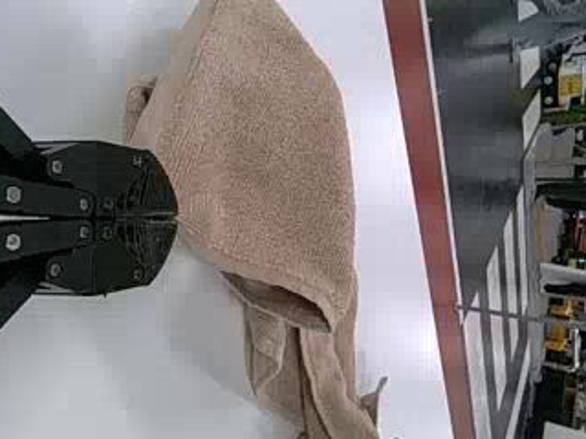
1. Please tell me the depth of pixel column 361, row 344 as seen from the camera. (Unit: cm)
49.6cm
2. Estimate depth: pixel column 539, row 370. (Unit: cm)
749.3cm
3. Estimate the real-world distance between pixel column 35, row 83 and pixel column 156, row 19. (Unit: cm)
10.4cm
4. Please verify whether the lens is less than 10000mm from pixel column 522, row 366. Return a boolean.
true
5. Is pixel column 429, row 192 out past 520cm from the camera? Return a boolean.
false
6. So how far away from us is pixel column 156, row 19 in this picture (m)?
0.305m
